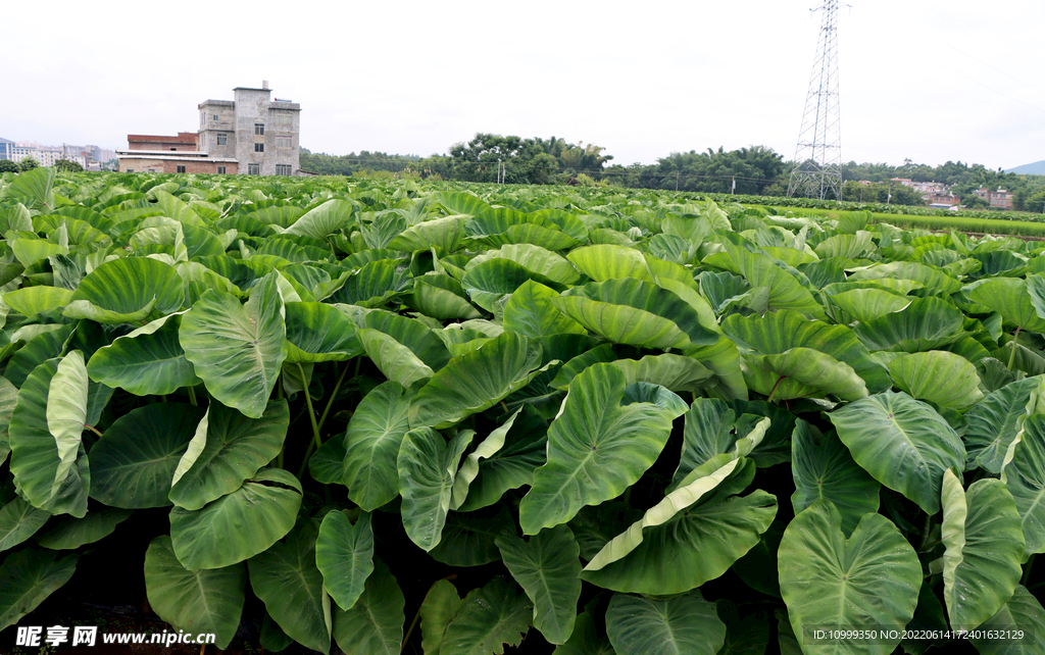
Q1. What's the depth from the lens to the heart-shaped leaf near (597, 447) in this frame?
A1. Maybe 154.3 cm.

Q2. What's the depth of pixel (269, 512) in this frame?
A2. Maybe 157.7 cm.

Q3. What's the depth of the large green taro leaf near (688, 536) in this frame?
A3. Maybe 154.1 cm.

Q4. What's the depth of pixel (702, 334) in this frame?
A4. Maybe 156.1 cm.

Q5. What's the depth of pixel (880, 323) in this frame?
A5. Maybe 164.4 cm.

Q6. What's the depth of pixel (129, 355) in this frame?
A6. Maybe 159.3 cm.

